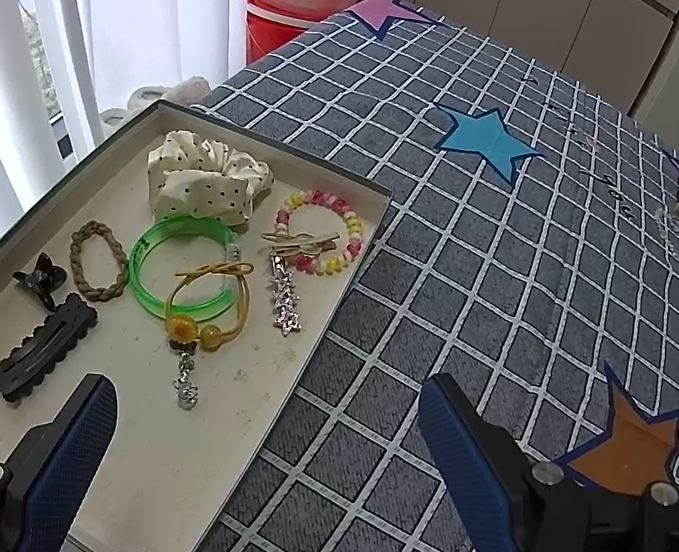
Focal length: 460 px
the point at (589, 481) depth (from camera): 26 cm.
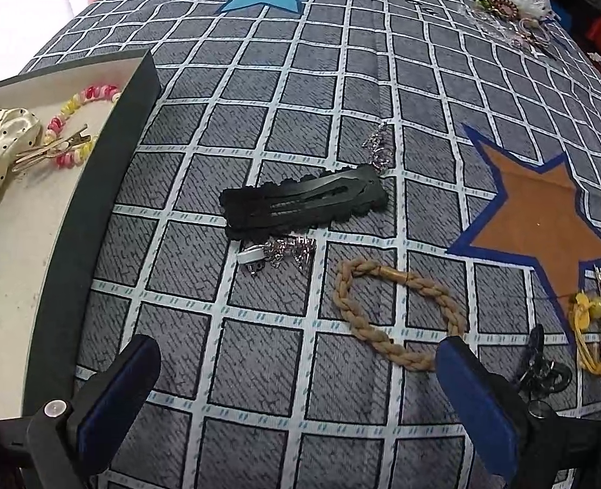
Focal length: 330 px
the point at (328, 192) depth (from camera): 16 cm.
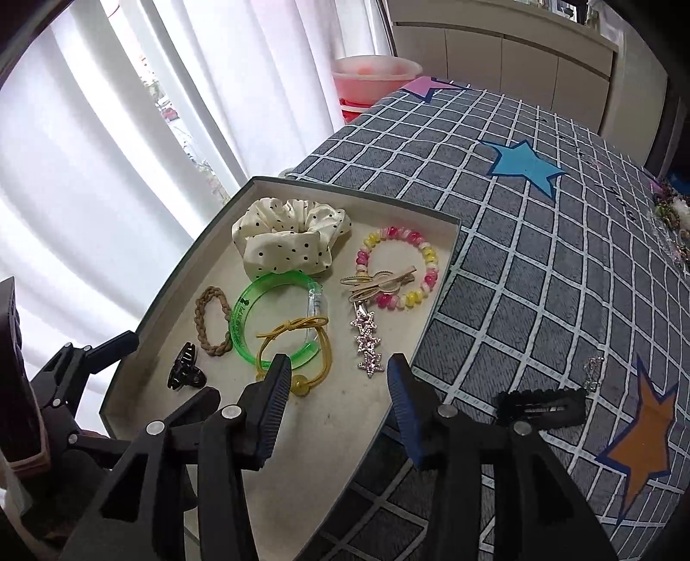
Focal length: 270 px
the point at (296, 212) depth (from camera): 21 cm.
